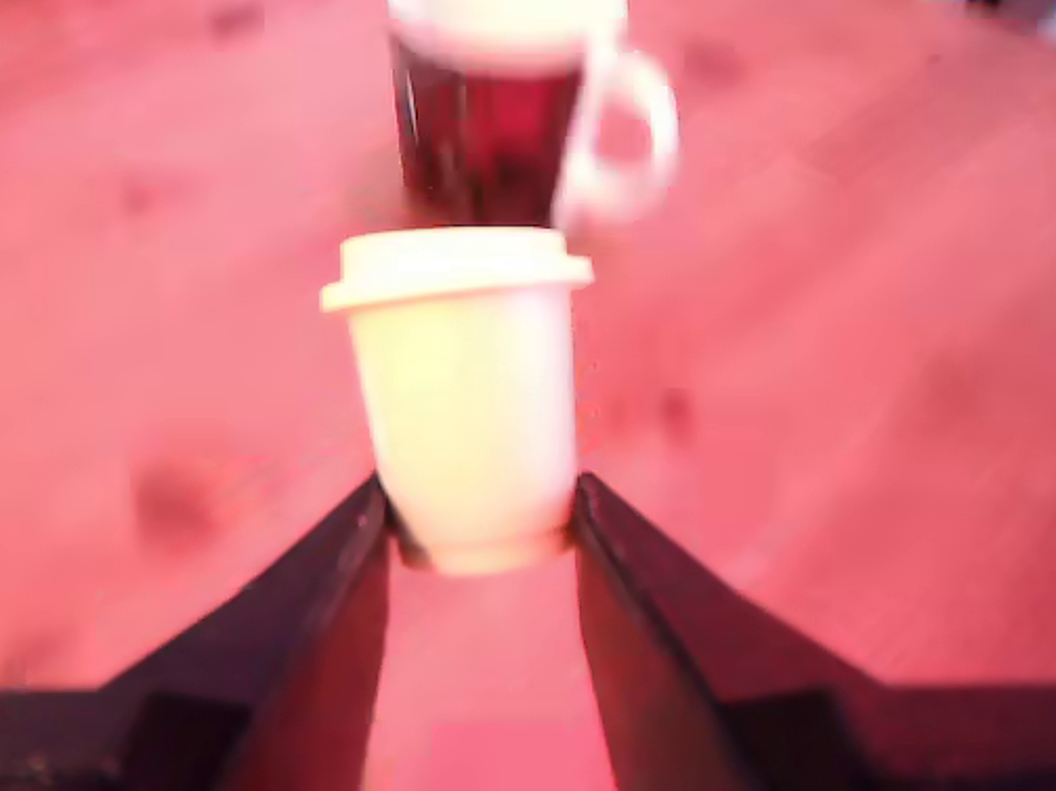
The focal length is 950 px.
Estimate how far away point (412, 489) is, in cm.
11.4
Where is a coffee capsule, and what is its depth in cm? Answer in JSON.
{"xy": [465, 393], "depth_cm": 10.9}
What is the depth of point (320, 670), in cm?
9.5
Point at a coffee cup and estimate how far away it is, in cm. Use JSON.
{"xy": [509, 78], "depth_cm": 28.6}
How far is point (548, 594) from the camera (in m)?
0.238
